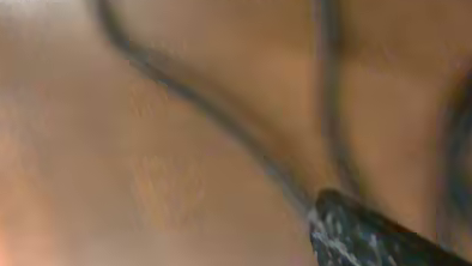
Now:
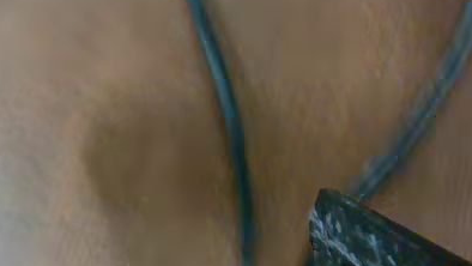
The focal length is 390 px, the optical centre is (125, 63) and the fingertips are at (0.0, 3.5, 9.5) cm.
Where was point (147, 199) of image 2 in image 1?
[209, 194]
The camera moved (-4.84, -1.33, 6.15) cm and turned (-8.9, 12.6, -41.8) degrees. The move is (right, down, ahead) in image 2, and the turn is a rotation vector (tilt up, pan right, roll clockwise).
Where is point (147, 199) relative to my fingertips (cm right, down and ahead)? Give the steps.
Same point in image 1: (209, 194)
Lens distortion: small
Without the rotation = (209, 194) rotated by (8.9, -12.6, 41.8) degrees = (44, 126)
Disparity in x = 44 - 147 = -103 px
Pixels from centre = 44 - 125 = -81 px
Depth = (focal length × move right - pixels from centre × move ahead) / disparity = (390 × (-4.84) - (-81) × 6.15) / (-103) = (-1887.6 - (-498.15)) / (-103) = -1389.45 / (-103) = 13.5 cm
Right of the camera = (x - centre x) × depth / focal length = (147 - 125) × 13.5 / 390 = 0.8 cm
Down from the camera = (y - centre y) × depth / focal length = (199 - 63) × 13.5 / 390 = 4.7 cm
Offset = (right, down, depth) - fingertips = (0.8, 4.7, 13.5) - (0.0, 3.5, 9.5) = (0.8, 1.2, 4.0) cm
If I closed now, would that point be between the fingertips? no
